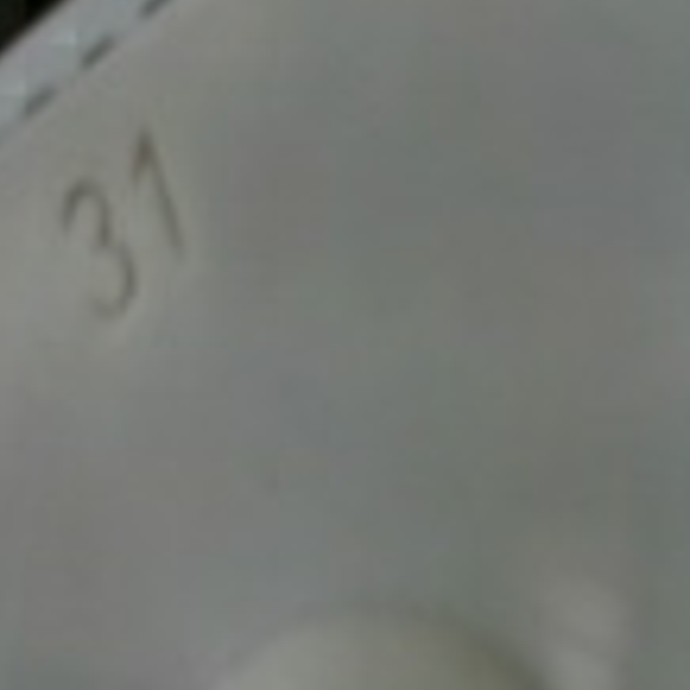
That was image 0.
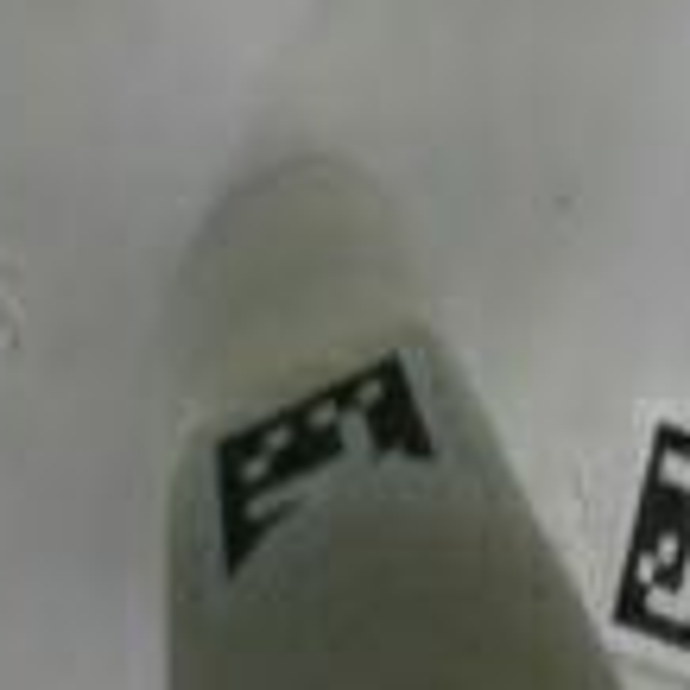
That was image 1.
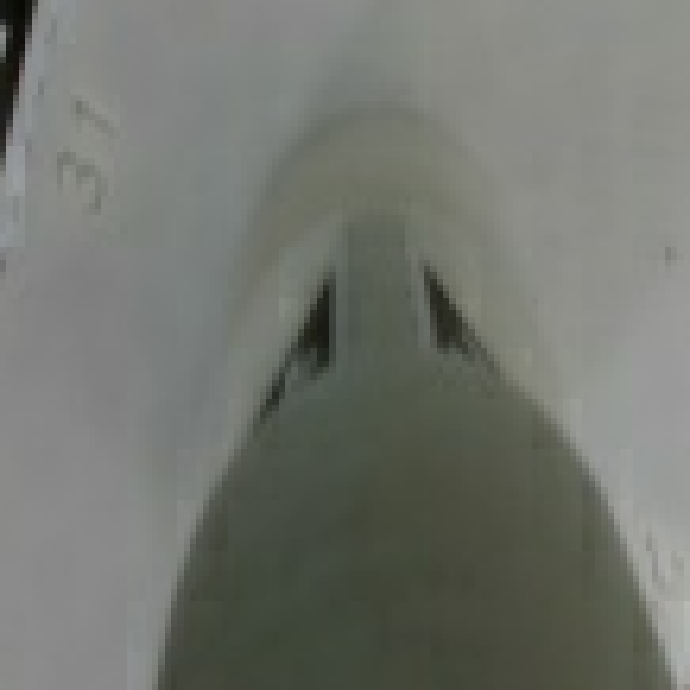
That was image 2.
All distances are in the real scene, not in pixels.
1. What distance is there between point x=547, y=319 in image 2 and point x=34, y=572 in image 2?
It comes to 7.4 cm.
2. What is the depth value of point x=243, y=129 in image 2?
Depth: 13.0 cm.
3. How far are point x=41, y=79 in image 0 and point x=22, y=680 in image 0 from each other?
Looks like 2.5 cm.
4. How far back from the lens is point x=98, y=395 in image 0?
Roughly 7.8 cm.
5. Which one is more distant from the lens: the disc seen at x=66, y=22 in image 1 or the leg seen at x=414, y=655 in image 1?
That's the disc.
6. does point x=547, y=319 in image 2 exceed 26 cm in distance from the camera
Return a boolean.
false
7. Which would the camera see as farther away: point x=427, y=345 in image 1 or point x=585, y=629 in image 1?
Point x=427, y=345 in image 1 sits farther back.
